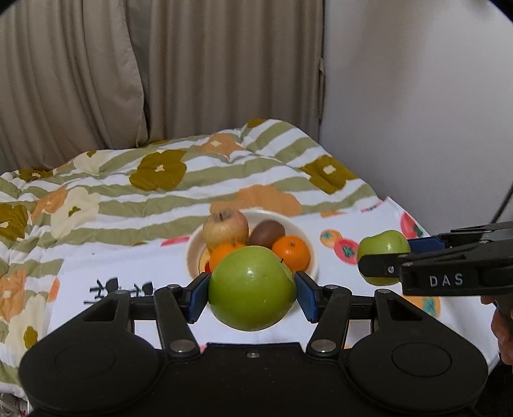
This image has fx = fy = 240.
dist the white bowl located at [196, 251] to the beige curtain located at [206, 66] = 1128 millimetres
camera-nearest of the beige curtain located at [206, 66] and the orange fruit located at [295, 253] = the orange fruit
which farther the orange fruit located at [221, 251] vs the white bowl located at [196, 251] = the white bowl
